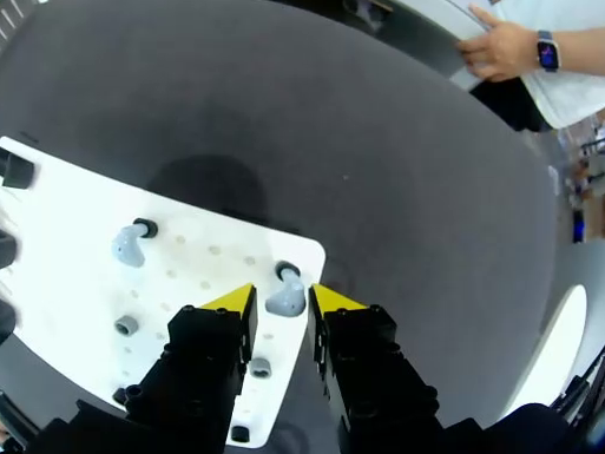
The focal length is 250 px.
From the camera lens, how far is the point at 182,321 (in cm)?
7.7

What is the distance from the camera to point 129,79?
0.394 ft

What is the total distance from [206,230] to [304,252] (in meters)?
0.053

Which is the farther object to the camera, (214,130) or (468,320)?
(468,320)

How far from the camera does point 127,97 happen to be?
0.121 meters

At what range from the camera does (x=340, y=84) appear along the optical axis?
15.2 centimetres

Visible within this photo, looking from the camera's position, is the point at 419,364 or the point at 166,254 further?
the point at 419,364

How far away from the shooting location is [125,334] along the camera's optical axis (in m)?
0.104

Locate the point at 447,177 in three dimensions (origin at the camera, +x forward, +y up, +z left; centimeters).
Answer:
(16.7, 3.5, -11.2)

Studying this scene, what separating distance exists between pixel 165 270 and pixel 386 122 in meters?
0.169

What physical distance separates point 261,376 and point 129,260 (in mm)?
91

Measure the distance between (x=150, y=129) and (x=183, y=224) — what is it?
0.066 metres

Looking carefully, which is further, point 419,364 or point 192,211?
point 419,364

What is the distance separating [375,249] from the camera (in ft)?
0.496

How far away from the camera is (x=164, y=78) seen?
126 mm

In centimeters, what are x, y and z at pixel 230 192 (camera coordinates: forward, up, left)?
(13.4, 1.9, 4.0)

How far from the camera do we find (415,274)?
0.157m

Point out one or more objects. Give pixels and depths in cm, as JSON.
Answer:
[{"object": "light blue earbud", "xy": [285, 296], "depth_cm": 10.0}]
